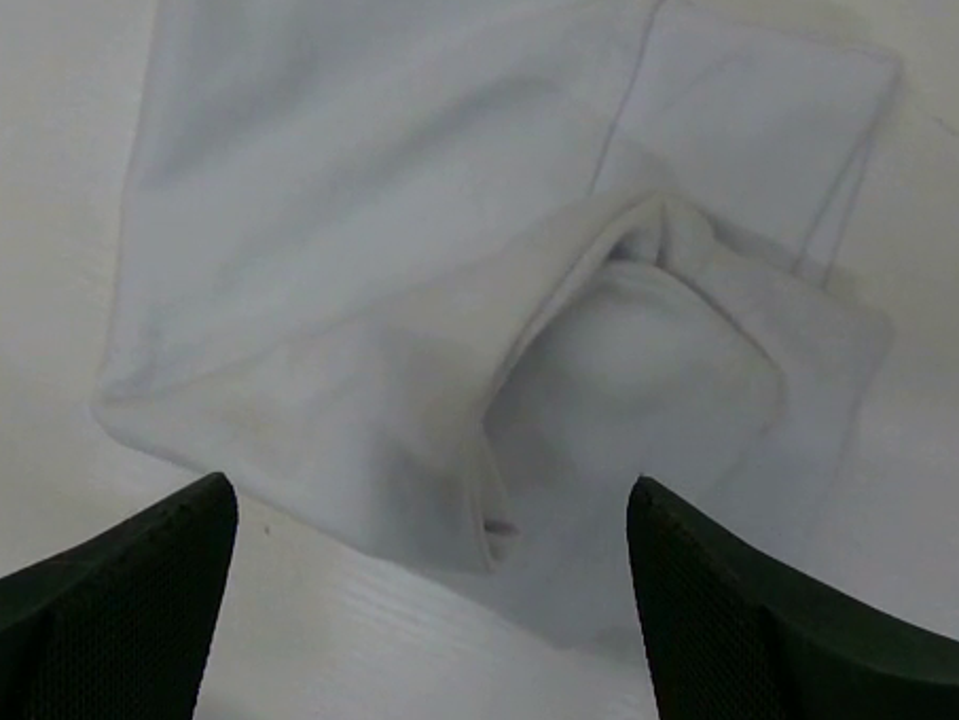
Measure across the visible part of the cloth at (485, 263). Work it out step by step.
Actual size ≈ 22.5 cm
Edge pixels: (125, 197), (883, 336)
Size in pixels = √((883 - 125)² + (336 - 197)²) = 771 px
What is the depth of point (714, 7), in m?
0.227
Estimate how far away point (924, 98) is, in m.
0.223
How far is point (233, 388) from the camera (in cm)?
24.4
